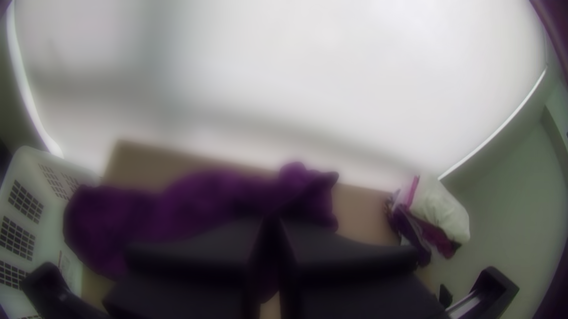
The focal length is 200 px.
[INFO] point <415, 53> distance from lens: 0.334 m
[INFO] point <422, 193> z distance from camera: 0.525 m
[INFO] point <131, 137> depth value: 0.497 m
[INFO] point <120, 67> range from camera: 0.317 m
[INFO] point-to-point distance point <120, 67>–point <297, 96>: 0.411 m
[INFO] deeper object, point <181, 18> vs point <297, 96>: Point <297, 96>
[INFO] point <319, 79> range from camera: 0.414 m
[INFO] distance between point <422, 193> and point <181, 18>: 0.784 m
